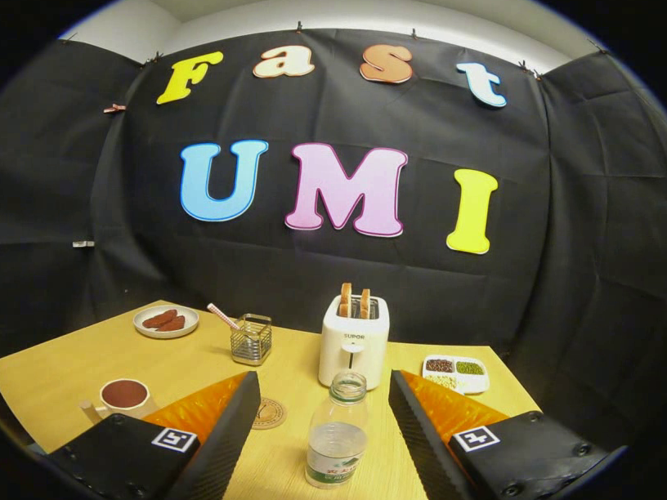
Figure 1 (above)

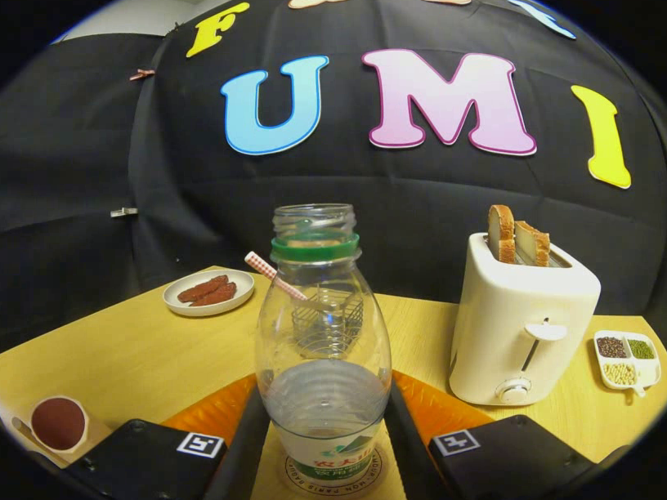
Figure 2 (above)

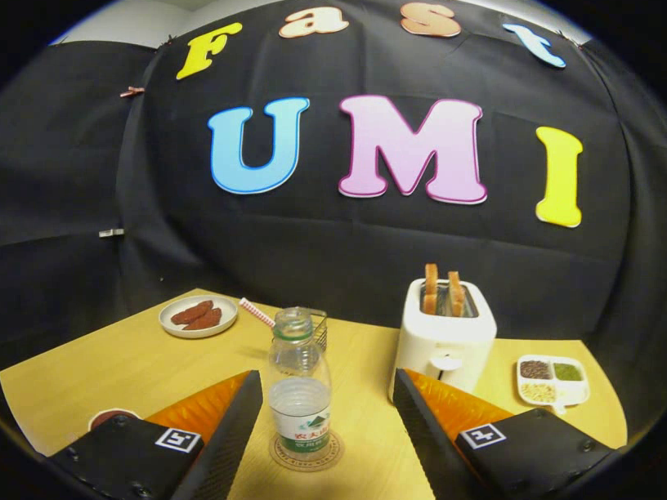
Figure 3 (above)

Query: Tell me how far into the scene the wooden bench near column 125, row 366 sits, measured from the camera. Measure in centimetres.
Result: 36.3 centimeters.
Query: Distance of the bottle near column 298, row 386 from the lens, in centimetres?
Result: 18.1 centimeters.
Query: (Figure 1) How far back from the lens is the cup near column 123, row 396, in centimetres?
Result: 23.2 centimeters.
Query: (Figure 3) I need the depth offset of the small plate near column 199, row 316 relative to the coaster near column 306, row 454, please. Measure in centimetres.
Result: 38.3 centimeters.
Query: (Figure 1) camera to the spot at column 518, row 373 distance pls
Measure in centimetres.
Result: 71.7 centimeters.
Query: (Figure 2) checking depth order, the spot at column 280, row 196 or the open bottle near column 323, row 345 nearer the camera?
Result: The open bottle near column 323, row 345.
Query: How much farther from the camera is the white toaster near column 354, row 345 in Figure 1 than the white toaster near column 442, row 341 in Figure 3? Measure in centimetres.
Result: 16.0 centimeters.
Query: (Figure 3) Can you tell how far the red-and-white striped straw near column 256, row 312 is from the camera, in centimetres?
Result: 39.6 centimeters.
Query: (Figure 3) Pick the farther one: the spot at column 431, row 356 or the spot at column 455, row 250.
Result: The spot at column 455, row 250.
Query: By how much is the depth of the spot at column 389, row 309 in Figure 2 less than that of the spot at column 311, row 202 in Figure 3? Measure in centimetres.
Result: 23.1 centimeters.
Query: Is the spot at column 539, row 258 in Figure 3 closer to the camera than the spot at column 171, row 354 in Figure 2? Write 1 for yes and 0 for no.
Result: 0
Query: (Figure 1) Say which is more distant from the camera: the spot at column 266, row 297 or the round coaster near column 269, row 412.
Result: The spot at column 266, row 297.
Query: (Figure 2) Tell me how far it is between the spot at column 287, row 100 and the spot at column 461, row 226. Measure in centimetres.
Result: 53.8 centimeters.
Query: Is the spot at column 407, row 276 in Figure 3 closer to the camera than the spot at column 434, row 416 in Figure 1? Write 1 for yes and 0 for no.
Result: 0
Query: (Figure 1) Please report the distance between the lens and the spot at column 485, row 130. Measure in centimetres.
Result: 74.9 centimeters.
